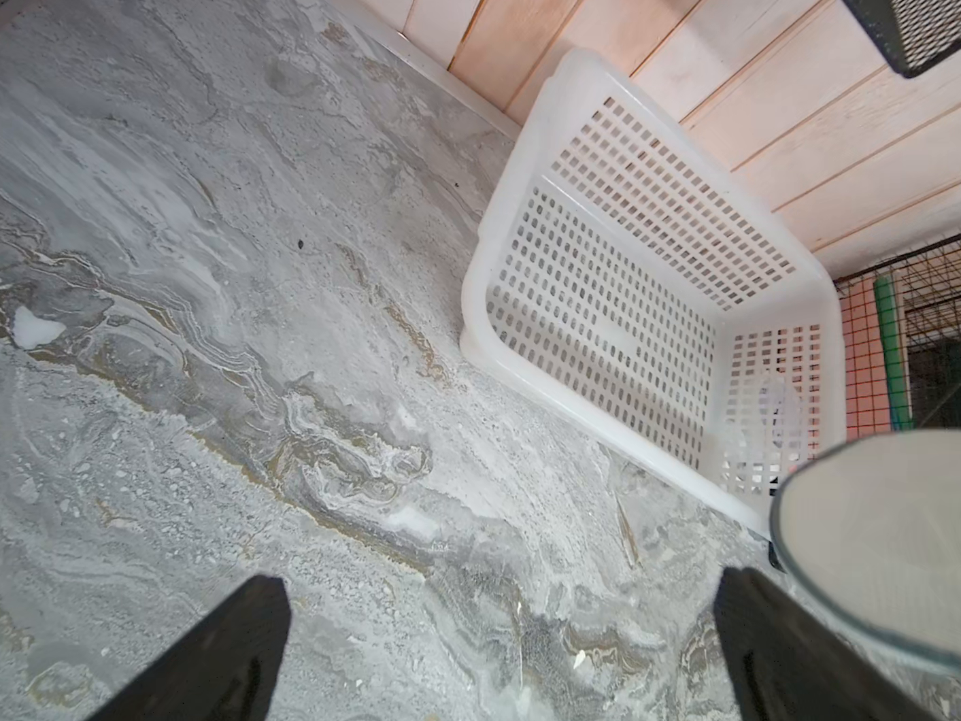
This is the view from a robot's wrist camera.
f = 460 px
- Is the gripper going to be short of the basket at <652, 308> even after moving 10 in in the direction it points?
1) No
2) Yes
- 2) Yes
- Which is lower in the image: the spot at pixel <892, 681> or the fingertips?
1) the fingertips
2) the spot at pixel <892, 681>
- 2) the spot at pixel <892, 681>
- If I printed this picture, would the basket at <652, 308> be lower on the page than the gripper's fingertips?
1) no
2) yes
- 1) no
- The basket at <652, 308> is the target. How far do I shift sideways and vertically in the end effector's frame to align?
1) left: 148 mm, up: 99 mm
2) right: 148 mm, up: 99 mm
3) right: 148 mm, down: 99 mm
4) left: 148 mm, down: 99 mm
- 3) right: 148 mm, down: 99 mm
